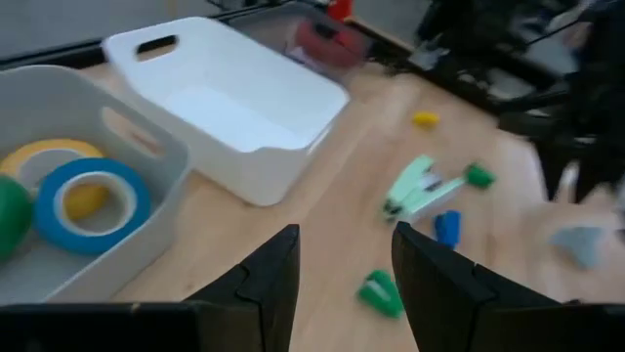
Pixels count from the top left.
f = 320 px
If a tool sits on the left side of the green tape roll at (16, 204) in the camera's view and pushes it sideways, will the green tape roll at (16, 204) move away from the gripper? No
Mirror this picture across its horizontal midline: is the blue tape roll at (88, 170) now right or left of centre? Left
